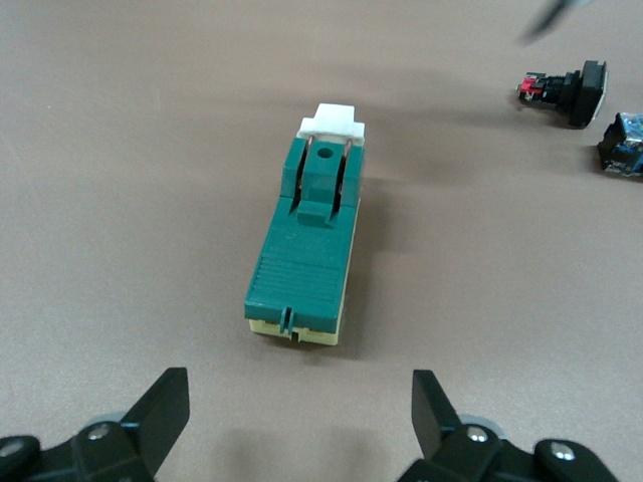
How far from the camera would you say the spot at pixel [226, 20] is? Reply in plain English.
Roughly 0.417 m from the viewpoint.
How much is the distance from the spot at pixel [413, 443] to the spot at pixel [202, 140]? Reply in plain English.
About 0.241 m apart.
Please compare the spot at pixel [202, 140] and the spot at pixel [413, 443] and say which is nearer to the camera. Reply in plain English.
the spot at pixel [413, 443]
